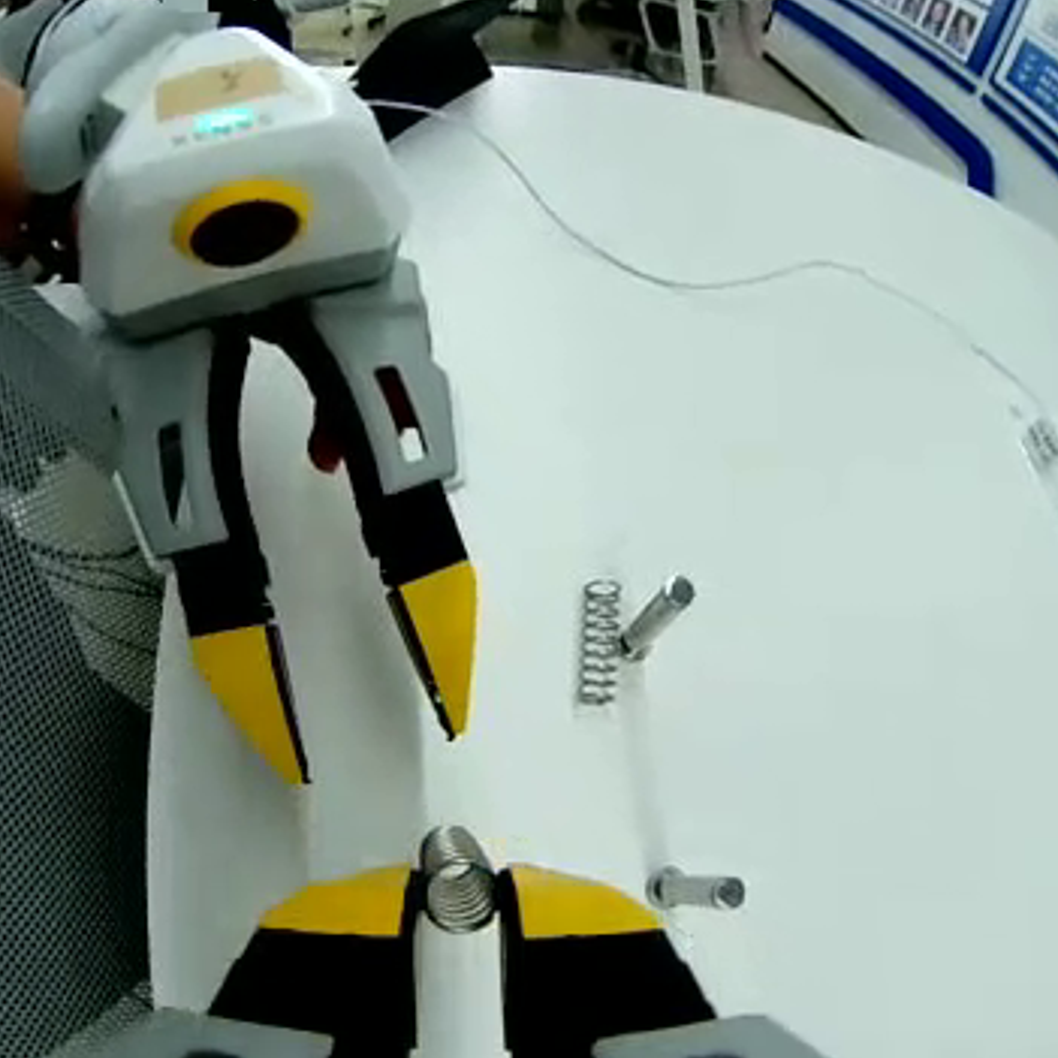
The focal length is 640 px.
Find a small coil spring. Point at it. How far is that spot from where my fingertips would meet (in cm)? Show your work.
Where the fingertips would meet: pixel (482, 862), depth ~ 12.5 cm
Small coil spring: pixel (604, 592), depth ~ 27.0 cm
Forward = object depth - fingertip depth = 27.0 - 12.5 = 14.5 cm
Right of the fingertips ~ 5.7 cm
Down from the fingertips ~ -5.3 cm
Distance = sqrt(forward**2 + right**2 + down**2) = sqrt(14.5**2 + 5.7**2 + (-5.3)**2) = 16.5 cm
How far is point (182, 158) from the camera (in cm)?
8.7
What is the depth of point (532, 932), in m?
0.080
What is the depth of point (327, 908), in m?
0.084
